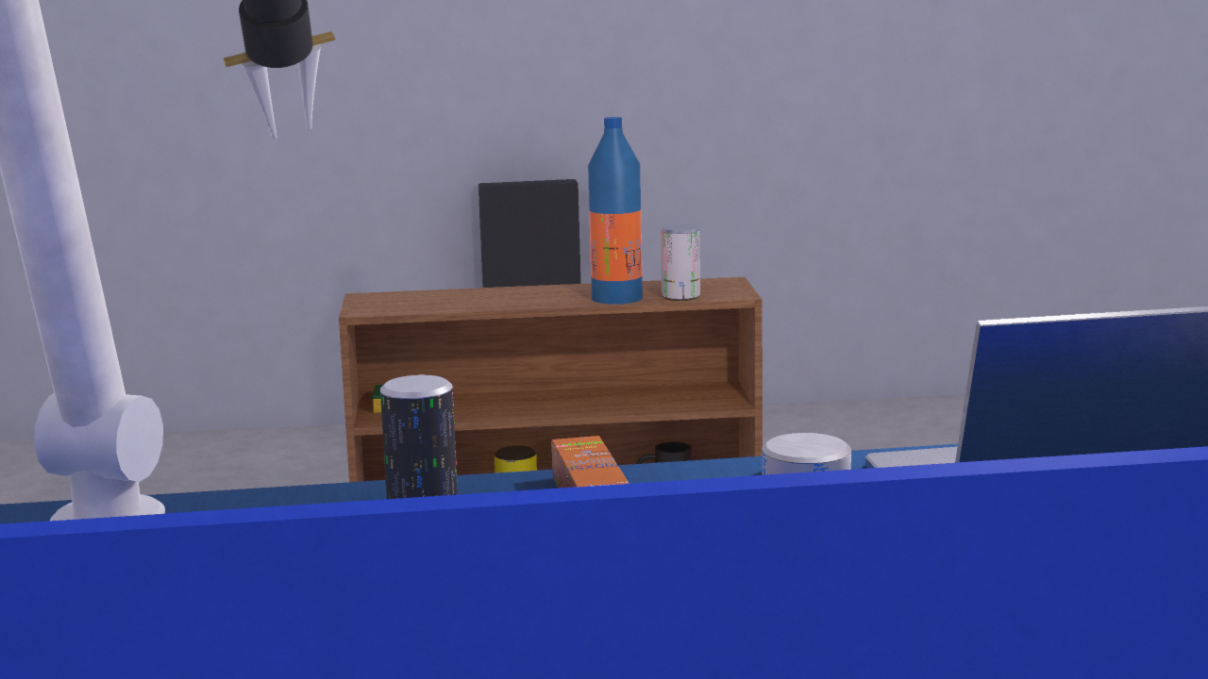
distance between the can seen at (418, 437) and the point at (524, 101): 11 ft
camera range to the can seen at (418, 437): 5 ft
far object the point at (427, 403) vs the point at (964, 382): The point at (964, 382)
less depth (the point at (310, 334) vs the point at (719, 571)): The point at (719, 571)
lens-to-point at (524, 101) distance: 16 ft
